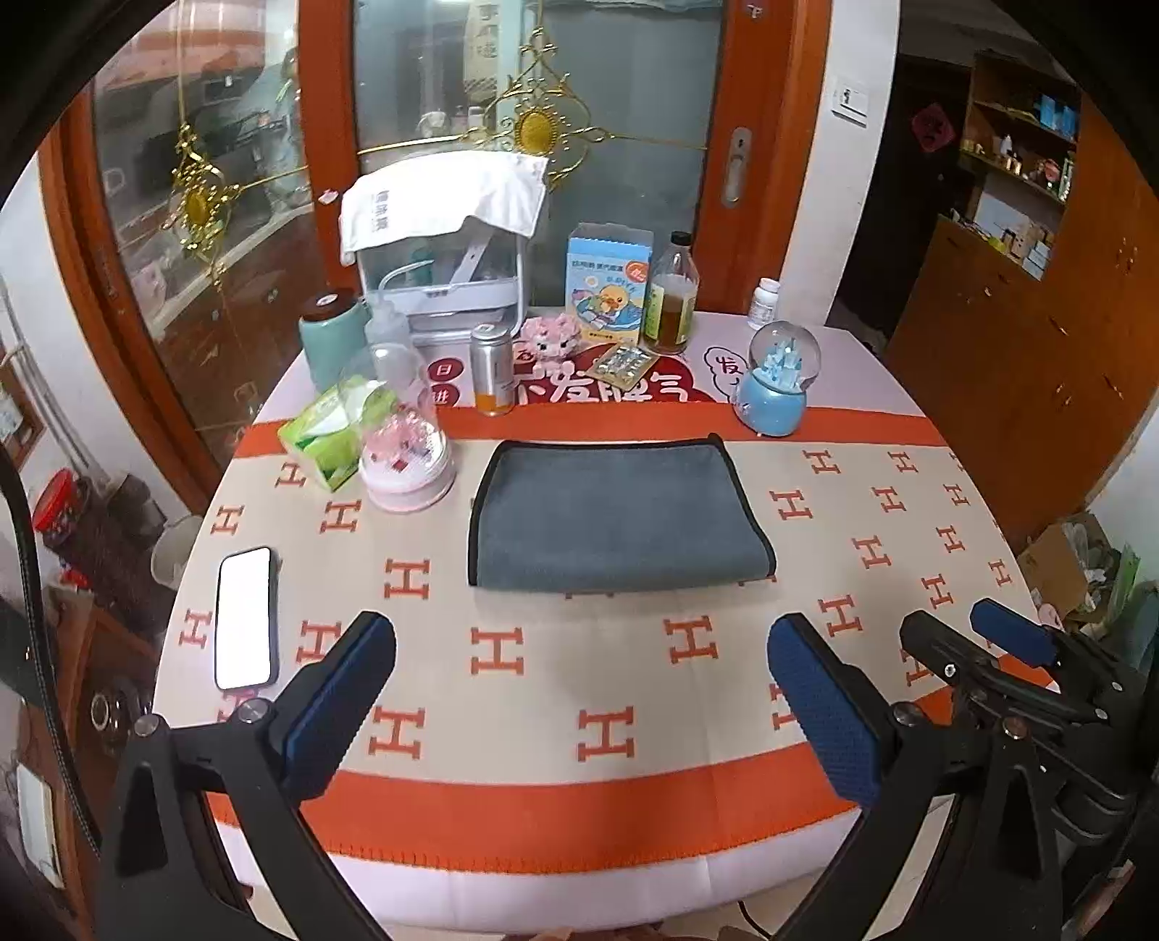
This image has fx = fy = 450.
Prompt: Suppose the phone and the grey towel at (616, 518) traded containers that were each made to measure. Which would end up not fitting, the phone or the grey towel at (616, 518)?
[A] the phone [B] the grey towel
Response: B

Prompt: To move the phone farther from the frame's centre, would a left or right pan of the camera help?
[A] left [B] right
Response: B

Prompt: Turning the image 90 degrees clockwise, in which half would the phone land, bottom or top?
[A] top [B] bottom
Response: A

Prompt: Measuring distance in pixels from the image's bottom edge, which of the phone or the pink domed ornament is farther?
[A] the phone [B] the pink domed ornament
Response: B

